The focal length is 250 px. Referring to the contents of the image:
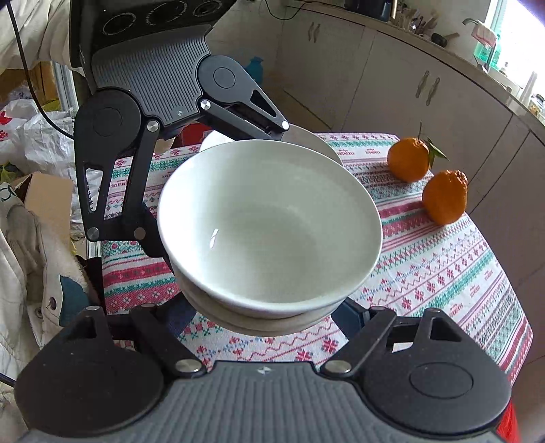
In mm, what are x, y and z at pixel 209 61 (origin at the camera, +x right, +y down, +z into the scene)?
(-38, -122, 146)

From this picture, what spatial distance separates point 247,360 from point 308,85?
5.505ft

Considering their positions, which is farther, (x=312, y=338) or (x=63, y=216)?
(x=63, y=216)

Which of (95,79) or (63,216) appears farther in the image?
(63,216)

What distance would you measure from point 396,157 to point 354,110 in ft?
3.32

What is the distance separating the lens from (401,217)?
0.34 m

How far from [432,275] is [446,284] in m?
0.03

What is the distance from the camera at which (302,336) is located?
22.2 centimetres

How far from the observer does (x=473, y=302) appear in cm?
27.0

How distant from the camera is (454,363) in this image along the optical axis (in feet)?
0.15

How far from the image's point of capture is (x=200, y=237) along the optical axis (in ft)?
0.45

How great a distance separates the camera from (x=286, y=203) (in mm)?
156

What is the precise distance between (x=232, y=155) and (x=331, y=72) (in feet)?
4.82

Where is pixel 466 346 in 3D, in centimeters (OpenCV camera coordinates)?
(5.9, 3.3, 5.1)

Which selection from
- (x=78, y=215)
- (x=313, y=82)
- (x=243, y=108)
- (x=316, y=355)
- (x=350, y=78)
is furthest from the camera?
(x=313, y=82)

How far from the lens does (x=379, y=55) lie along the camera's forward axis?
898 millimetres

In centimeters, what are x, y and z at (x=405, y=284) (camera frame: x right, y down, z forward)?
(17.5, 6.2, 27.4)

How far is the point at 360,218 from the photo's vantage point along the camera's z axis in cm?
12.4

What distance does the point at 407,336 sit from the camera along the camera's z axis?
86mm

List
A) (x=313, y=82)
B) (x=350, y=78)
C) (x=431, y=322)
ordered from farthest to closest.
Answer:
(x=313, y=82) → (x=350, y=78) → (x=431, y=322)

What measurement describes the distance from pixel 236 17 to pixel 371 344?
189.7 cm

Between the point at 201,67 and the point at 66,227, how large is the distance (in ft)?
2.18

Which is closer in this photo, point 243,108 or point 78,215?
point 243,108
